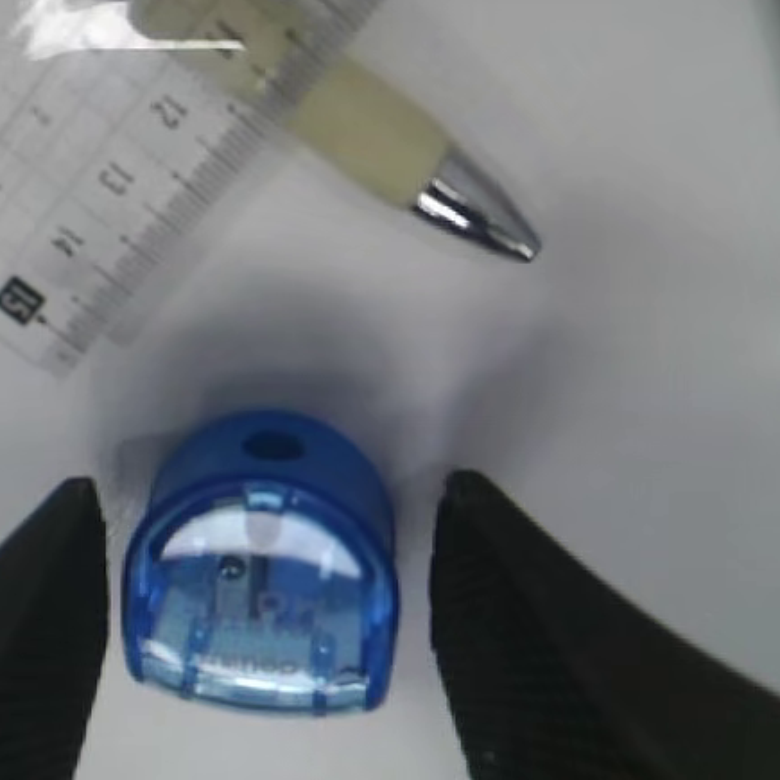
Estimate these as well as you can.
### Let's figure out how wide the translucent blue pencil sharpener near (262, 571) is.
4 centimeters

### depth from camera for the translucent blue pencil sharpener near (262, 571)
11 centimeters

